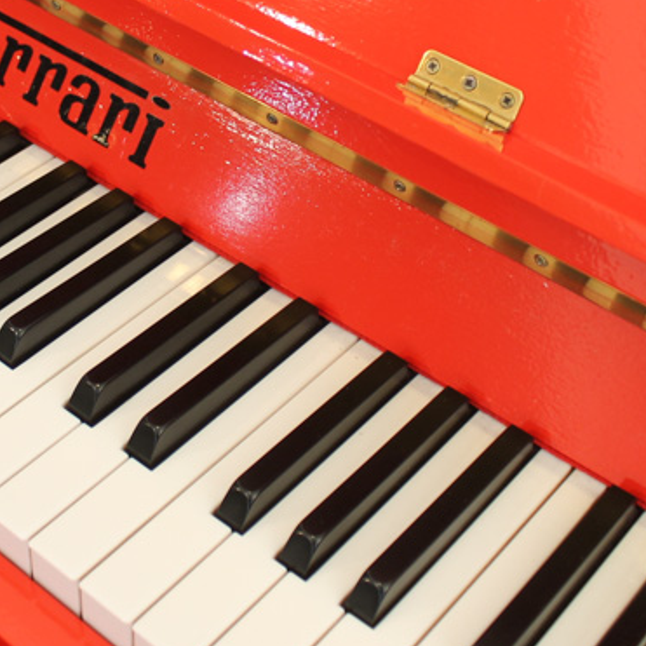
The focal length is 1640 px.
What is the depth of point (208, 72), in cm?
65.4
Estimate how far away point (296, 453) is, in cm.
58.8
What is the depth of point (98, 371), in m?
0.608
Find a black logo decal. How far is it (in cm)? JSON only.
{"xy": [51, 75], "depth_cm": 70.6}
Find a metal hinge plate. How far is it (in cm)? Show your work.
Position in the image: (465, 91)
Edge pixels: (415, 72), (518, 112)
Size in the image = √((518 − 415)² + (112 − 72)²) = 110 px
True size ≈ 4.0 cm
Distance = focal length × true size / size in the image = 1640 × 4.0 / 110 = 59.6 cm
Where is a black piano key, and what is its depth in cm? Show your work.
Position in the image: (162, 343)
Edge pixels: (72, 413), (256, 274)
Size in the image = √((256 − 72)² + (413 − 274)²) = 231 px
True size ≈ 8.8 cm
Distance = focal length × true size / size in the image = 1640 × 8.8 / 231 = 62.5 cm
